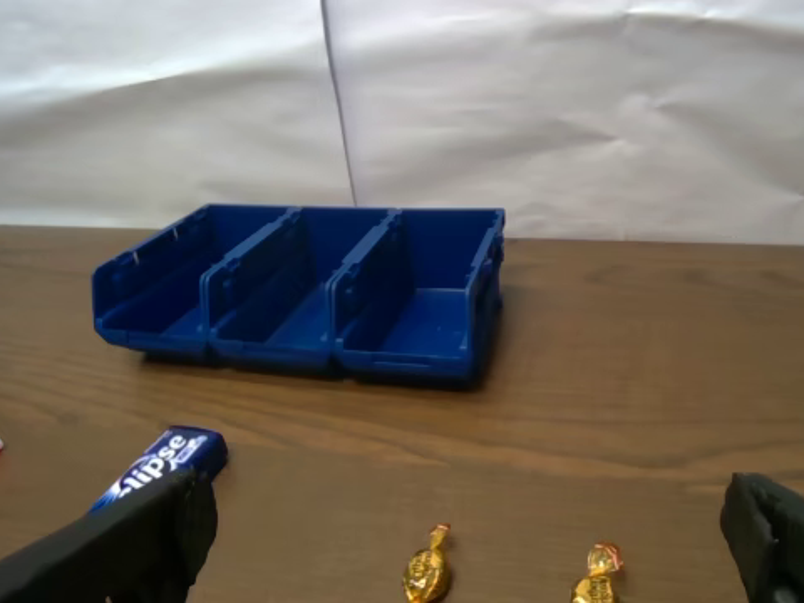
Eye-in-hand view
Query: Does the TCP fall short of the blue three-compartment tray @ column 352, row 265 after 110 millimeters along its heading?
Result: yes
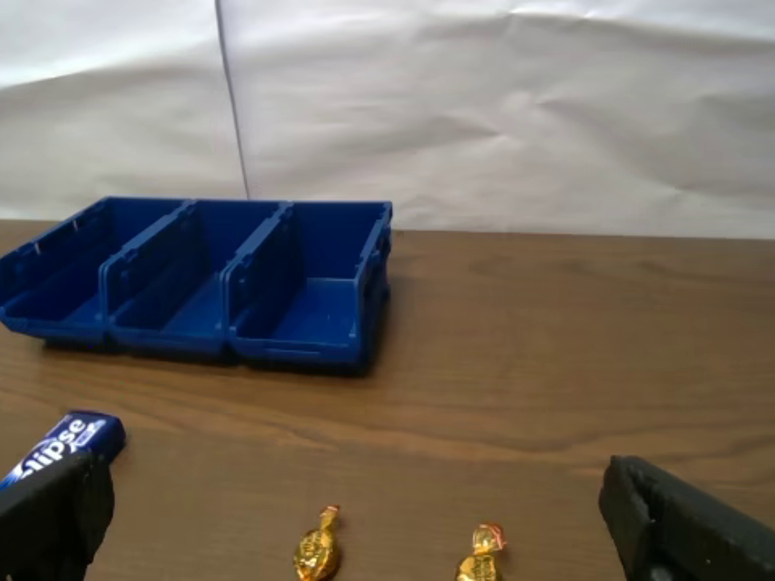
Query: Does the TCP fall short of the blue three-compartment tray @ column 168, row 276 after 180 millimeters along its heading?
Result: yes
